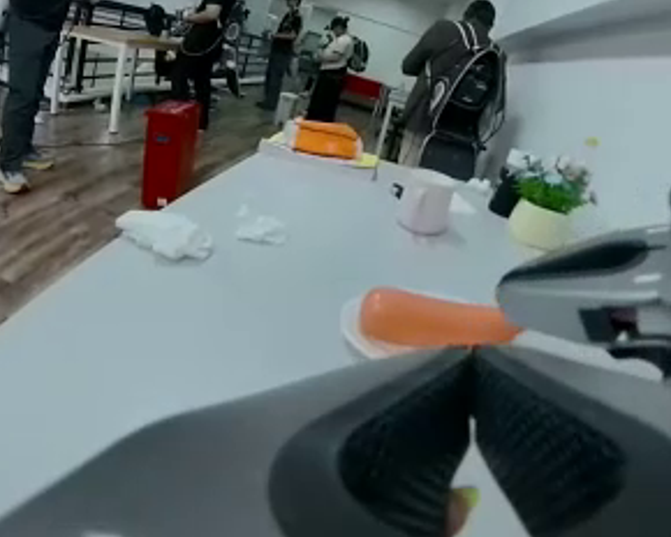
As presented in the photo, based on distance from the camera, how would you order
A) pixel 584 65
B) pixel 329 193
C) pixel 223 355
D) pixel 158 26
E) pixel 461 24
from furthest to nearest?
1. pixel 158 26
2. pixel 461 24
3. pixel 584 65
4. pixel 329 193
5. pixel 223 355

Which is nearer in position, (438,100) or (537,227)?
(537,227)

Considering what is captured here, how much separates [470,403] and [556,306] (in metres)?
0.068

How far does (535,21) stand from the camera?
1252 millimetres

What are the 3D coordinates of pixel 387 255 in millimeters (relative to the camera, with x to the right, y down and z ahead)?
(68, -16, 473)

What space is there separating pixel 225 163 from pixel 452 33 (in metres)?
1.854

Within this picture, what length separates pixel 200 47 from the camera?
97.55 inches

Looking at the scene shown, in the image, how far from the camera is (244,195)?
21.40 inches

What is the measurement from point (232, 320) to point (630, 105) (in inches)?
49.54

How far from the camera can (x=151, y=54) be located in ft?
11.422

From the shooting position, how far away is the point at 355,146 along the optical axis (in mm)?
775

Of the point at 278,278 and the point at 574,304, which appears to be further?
the point at 278,278

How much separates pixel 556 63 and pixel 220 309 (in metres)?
1.824

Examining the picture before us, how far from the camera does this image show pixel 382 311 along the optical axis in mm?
310

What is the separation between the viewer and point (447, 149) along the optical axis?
146.9cm

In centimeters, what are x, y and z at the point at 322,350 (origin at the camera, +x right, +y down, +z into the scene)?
(-1.2, 7.0, 31.5)

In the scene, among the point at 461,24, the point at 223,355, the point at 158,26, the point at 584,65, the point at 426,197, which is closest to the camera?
the point at 223,355

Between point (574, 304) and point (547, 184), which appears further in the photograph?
point (547, 184)

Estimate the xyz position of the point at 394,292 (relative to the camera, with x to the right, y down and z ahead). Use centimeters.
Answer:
(5.1, 2.3, 31.8)

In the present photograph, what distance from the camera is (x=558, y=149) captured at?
1228 mm

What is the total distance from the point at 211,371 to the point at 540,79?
1957 millimetres

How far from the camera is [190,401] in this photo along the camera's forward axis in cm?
25.3

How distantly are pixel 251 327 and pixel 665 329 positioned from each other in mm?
298
